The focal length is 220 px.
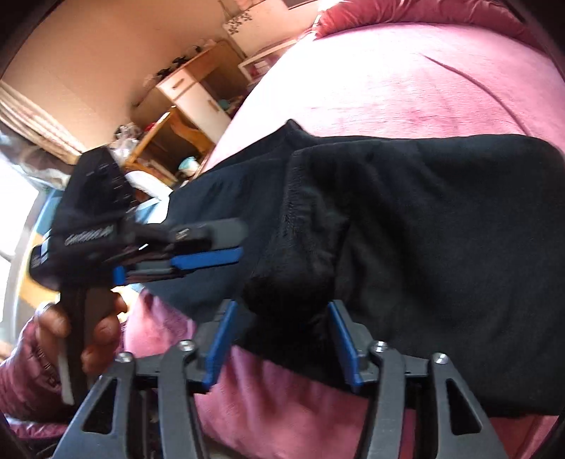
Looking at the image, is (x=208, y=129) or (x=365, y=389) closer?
(x=365, y=389)

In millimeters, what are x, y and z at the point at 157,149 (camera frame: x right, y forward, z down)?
(-994, 1435, -789)

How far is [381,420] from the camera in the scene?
0.133 feet

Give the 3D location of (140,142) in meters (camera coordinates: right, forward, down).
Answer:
(-0.809, 0.961, -0.603)

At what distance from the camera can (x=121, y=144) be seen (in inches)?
42.10

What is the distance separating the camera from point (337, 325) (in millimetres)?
96

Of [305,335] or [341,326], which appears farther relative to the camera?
[305,335]

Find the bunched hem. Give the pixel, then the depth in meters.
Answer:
(293, 282), 0.142 meters

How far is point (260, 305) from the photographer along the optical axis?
150mm

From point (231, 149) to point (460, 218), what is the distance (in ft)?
1.300

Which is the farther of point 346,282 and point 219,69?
point 219,69

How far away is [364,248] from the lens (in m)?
0.159

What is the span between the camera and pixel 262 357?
0.165m

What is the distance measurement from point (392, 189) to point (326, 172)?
60 millimetres

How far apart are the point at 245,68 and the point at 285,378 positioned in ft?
6.655

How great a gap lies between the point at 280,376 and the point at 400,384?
0.125 meters

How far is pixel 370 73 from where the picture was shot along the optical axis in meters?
0.288

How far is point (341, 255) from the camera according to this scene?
6.51 inches
